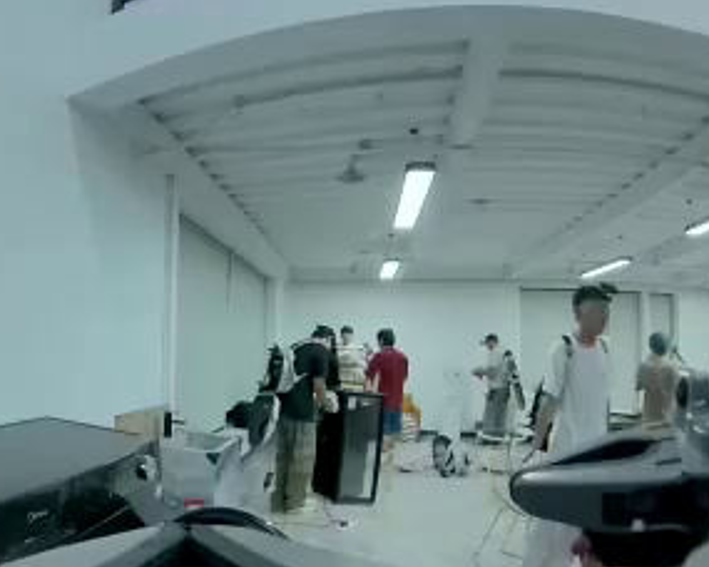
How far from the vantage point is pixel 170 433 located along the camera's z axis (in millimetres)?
2202

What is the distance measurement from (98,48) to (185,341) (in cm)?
246.7

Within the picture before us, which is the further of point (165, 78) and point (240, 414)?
point (240, 414)

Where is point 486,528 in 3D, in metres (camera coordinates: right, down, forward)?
(1.320, 2.039, 3.128)

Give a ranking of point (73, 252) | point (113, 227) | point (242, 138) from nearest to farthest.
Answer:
point (73, 252)
point (113, 227)
point (242, 138)

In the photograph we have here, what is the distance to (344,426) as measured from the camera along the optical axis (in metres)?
3.520

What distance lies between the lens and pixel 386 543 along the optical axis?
2.692 metres

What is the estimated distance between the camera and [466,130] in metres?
2.547

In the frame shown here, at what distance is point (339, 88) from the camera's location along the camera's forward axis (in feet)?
7.531

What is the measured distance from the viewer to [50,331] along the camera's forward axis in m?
1.258

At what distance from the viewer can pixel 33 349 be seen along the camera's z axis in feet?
3.734

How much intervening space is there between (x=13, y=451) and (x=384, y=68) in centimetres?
248.8

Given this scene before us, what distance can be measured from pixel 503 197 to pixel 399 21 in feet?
10.002

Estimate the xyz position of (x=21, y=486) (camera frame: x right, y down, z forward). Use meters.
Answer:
(-0.552, 0.363, 0.418)

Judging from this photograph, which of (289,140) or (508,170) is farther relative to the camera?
(508,170)

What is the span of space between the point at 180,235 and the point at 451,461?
422.0 centimetres

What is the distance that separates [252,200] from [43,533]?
12.455 ft

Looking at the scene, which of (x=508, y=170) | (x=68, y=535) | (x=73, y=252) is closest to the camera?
(x=68, y=535)

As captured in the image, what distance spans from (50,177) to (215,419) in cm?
338.1

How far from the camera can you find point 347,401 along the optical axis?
11.709 ft

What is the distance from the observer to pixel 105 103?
158.9 centimetres

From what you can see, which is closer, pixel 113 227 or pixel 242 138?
pixel 113 227

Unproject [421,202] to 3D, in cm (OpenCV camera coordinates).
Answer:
(55.6, -64.8, 327.7)
